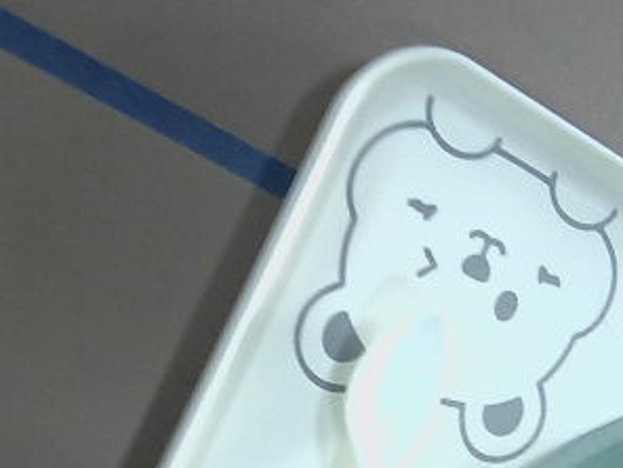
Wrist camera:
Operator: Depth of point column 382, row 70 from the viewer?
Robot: ~30.0 cm
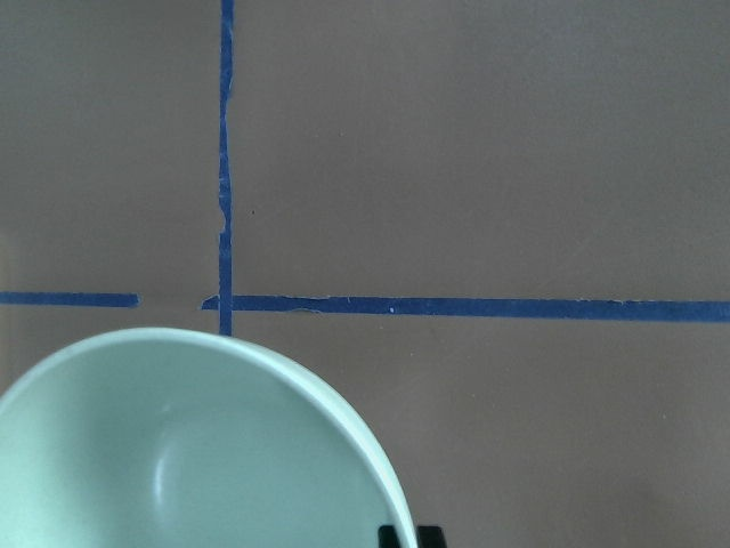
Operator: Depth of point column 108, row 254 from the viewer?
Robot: ~38.0 cm
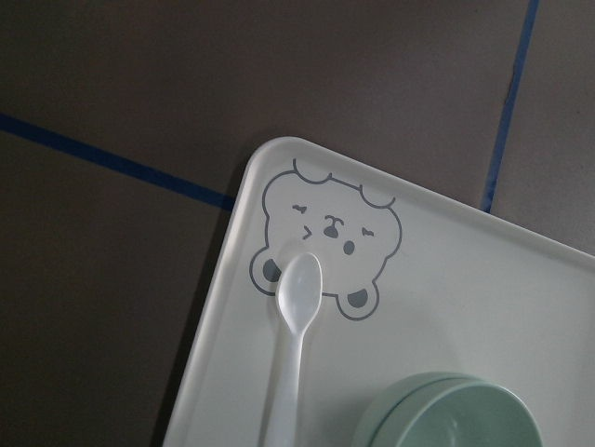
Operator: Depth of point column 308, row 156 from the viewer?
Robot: ~31.9 cm
